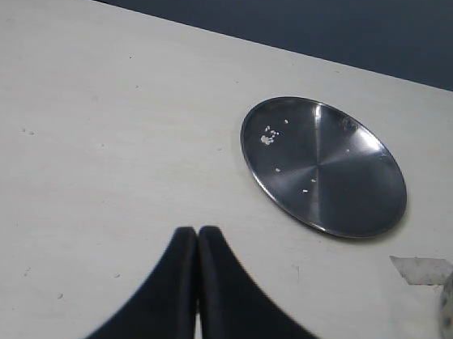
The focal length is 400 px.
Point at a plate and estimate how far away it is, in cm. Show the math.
Position in the image: (323, 167)
Edge pixels: (247, 114), (400, 221)
Size in pixels = √((400 - 247)² + (221 - 114)²) = 187 px
True size ≈ 19.7 cm
Depth = focal length · true size / size in pixels = 400 · 19.7 / 187 = 42.1 cm
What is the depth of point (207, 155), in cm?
42.7
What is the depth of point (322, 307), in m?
0.350
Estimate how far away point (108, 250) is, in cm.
33.0
